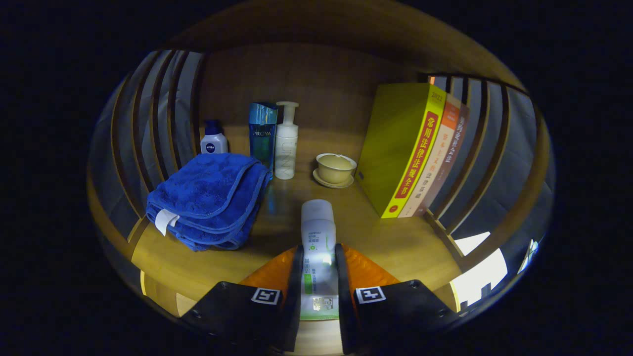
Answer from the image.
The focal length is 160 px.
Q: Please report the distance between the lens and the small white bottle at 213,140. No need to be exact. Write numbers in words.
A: Two hundred ninety-four millimetres
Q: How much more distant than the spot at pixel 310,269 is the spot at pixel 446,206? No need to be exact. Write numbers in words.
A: One hundred thirty millimetres
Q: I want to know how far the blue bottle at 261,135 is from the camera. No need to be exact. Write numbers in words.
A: Two hundred eighty-two millimetres
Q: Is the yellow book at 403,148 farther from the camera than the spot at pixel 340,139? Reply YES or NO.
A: NO
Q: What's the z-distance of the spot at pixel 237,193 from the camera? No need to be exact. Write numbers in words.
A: Two hundred one millimetres
